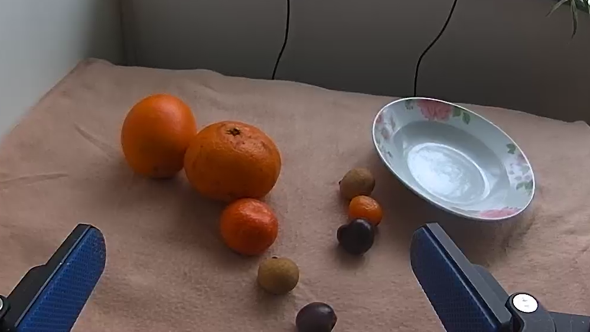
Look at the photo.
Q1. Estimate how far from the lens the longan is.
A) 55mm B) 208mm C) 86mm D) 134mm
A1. B

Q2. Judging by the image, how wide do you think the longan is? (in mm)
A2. 27mm

